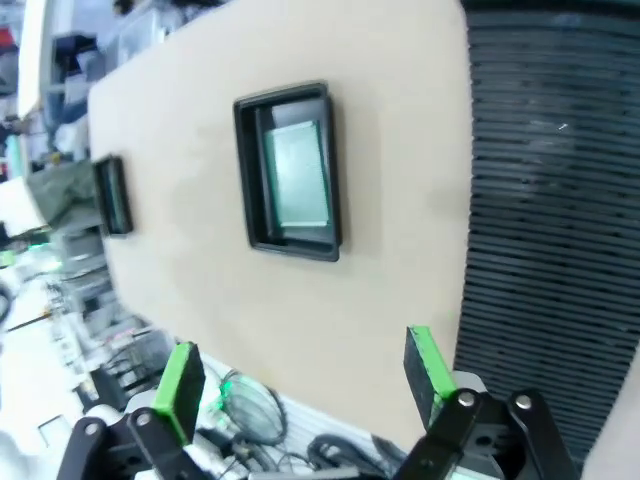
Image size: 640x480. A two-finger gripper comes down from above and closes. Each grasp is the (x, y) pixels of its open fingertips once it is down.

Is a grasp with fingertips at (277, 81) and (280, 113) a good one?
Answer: Yes

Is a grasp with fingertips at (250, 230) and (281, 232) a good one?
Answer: No

